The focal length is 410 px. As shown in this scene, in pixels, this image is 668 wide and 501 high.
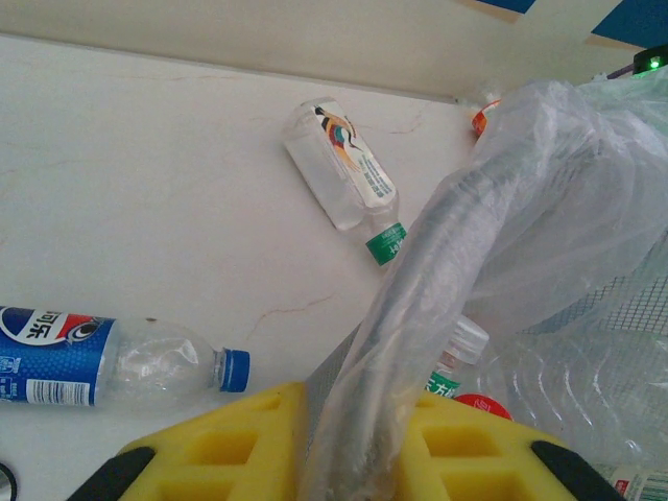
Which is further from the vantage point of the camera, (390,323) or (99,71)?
(99,71)

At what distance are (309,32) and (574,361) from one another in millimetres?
434

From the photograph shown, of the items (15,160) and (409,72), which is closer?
(15,160)

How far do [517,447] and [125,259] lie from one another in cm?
34.3

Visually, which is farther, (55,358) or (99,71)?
(99,71)

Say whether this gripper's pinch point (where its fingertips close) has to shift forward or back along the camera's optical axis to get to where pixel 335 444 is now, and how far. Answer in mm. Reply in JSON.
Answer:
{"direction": "back", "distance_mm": 27}

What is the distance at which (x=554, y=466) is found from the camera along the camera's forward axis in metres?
0.057

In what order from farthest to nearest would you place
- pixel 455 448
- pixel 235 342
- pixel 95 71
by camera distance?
pixel 95 71 > pixel 235 342 > pixel 455 448

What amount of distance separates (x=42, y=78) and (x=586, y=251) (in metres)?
0.467

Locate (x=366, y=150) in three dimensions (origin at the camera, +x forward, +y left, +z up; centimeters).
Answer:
(40.9, -3.2, 9.9)

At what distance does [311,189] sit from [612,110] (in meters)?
0.308

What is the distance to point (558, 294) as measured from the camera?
23.6 cm

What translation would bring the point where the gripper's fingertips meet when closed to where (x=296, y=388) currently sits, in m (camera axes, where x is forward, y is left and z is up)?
(-0.008, 0.009, 0.006)

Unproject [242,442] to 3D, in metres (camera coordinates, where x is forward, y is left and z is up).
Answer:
(0.071, 0.016, -0.033)

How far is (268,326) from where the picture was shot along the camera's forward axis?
0.357 metres

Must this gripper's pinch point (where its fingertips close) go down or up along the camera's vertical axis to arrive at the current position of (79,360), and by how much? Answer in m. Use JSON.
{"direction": "down", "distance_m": 0.033}

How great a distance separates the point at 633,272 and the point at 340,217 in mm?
255

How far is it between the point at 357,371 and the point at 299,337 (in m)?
0.296

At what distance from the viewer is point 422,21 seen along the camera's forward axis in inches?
19.60

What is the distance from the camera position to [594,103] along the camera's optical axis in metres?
0.141

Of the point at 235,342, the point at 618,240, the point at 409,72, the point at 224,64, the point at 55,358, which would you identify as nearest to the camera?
the point at 618,240

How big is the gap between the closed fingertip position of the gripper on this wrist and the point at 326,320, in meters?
0.288

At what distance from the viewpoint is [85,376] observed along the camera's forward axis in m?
0.248

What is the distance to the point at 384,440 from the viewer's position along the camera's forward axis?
2.56 inches

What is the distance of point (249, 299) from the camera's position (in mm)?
362

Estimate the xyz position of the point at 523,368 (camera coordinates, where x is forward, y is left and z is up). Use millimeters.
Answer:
(284, -132, -83)

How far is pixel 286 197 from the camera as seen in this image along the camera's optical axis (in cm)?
42.2
